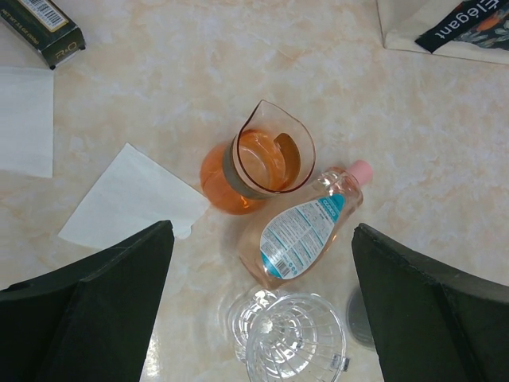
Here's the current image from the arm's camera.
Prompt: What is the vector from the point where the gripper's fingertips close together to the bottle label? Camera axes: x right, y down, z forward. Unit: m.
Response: 0.038, 0.033, 0.190

